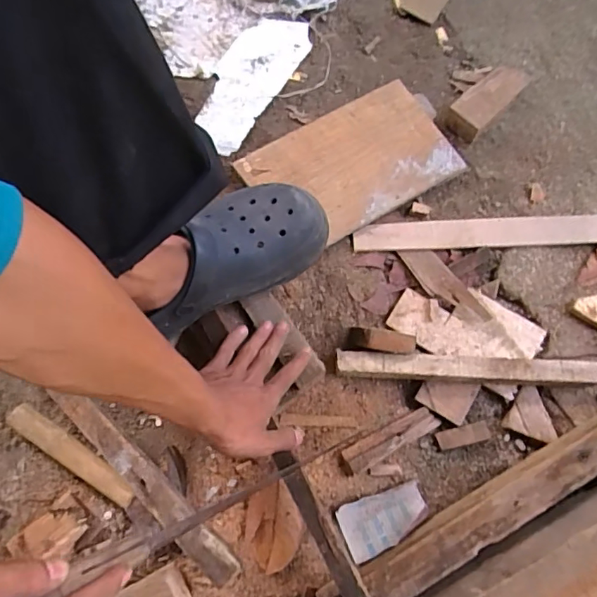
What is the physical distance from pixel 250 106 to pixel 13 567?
628 millimetres

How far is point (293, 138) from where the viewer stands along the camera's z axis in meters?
0.72

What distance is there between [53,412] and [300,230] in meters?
0.36

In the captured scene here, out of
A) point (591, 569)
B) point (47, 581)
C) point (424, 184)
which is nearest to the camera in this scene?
point (47, 581)

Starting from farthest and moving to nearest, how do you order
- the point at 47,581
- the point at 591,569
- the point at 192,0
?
the point at 192,0
the point at 591,569
the point at 47,581

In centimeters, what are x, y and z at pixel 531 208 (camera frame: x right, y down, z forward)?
(31.5, -12.2, 69.9)

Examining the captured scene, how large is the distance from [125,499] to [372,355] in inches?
12.51

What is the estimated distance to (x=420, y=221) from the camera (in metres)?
0.69

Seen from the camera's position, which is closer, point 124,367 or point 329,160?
point 124,367

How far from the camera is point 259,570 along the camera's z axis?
55.9cm

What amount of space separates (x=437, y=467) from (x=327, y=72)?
1.851 ft

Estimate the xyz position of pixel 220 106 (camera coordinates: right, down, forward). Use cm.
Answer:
(-11.4, -27.7, 74.6)

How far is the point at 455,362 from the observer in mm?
606

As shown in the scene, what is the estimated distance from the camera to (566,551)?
0.51 metres

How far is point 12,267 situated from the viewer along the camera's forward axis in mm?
227

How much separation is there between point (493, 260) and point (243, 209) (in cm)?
33.9

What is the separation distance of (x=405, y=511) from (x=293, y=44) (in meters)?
0.66

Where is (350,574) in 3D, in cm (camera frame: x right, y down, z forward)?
(4.8, 25.6, 47.8)

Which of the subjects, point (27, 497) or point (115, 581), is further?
point (27, 497)

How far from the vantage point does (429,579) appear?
0.51 m

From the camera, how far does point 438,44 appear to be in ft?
2.56

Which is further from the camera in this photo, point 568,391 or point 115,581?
point 568,391

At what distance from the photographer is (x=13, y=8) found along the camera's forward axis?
0.22m
